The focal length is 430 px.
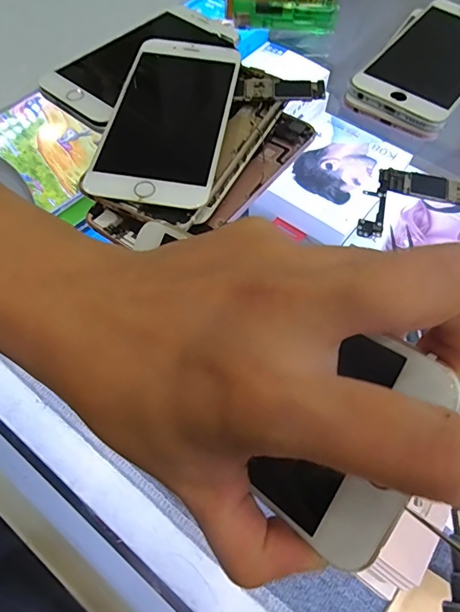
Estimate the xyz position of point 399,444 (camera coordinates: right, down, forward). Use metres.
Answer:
(0.032, 0.026, 0.081)

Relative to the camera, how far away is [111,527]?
0.41 m

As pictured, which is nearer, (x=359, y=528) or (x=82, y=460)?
(x=359, y=528)

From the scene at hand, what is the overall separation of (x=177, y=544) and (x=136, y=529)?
4.0 centimetres

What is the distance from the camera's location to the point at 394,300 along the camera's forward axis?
9.2 cm

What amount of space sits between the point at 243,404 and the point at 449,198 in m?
0.21

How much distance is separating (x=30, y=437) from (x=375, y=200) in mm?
477

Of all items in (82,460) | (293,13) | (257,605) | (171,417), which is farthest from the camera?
(82,460)

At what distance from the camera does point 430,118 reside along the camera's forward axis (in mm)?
262

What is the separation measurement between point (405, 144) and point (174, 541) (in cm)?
54.7

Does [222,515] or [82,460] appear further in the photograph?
[82,460]

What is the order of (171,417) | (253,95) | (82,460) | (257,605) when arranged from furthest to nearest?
(82,460), (257,605), (253,95), (171,417)

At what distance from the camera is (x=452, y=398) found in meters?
0.11

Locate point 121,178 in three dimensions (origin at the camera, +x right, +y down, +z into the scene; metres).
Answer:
(-0.055, -0.064, 0.218)

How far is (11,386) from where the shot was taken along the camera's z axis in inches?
18.49

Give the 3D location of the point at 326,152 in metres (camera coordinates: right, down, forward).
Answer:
(0.125, -0.199, 0.558)

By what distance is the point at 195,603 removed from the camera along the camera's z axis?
383 mm

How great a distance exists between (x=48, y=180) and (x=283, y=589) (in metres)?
0.46

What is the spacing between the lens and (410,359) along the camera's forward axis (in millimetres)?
116

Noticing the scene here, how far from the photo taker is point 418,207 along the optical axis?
0.53m

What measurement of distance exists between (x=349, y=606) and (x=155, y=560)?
177 millimetres

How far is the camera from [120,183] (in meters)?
0.22

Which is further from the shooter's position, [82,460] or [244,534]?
[82,460]
